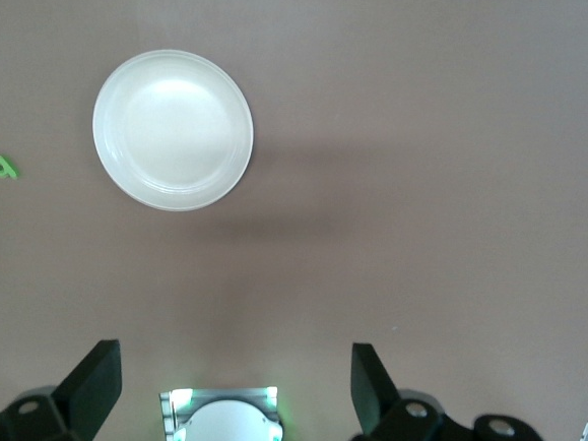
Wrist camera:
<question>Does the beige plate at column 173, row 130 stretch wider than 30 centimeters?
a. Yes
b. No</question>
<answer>b</answer>
